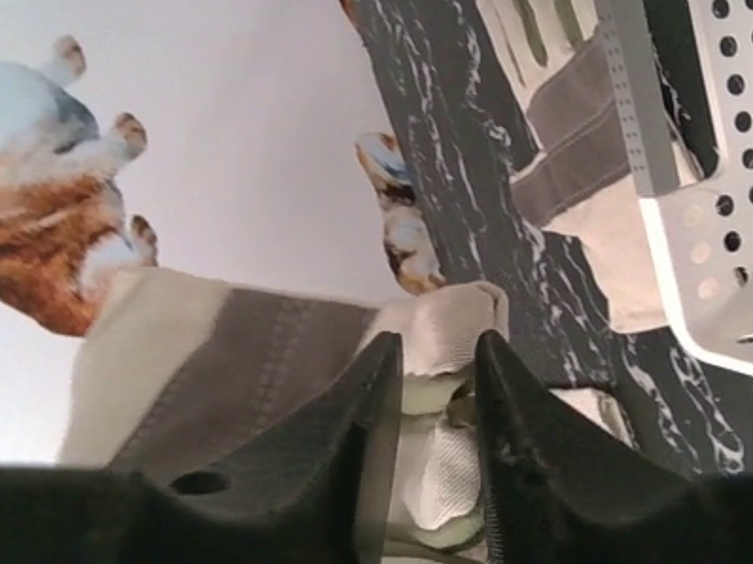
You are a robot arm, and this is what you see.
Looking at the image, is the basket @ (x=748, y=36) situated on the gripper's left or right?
right

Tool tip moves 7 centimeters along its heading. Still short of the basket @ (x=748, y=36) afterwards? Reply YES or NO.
YES

